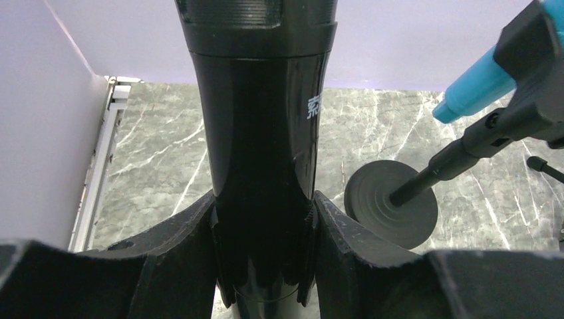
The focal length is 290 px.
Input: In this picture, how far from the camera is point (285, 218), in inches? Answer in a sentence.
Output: Point (285, 218) appears at a camera distance of 4.0 inches.
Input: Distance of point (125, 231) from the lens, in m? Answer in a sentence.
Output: The camera sees point (125, 231) at a depth of 0.310 metres.
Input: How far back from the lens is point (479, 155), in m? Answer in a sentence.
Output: The depth of point (479, 155) is 0.203 metres.
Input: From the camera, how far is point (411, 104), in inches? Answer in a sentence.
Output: The camera is separated from point (411, 104) by 16.3 inches.
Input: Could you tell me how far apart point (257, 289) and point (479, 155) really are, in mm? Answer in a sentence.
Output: The distance separating point (257, 289) and point (479, 155) is roughly 184 millimetres.
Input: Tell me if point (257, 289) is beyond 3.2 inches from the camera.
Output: yes
